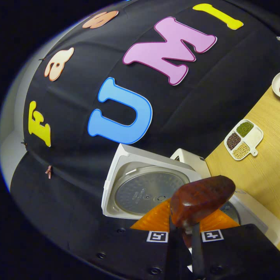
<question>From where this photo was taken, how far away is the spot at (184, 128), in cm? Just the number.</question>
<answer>57.9</answer>
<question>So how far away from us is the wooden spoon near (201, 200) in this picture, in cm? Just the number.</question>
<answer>6.8</answer>
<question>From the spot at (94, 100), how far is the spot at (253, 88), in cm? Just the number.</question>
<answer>81.1</answer>
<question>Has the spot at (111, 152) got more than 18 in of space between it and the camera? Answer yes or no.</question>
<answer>Yes</answer>
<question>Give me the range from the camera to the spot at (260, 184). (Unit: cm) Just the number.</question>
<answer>23.1</answer>
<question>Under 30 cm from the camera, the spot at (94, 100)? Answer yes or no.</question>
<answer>No</answer>
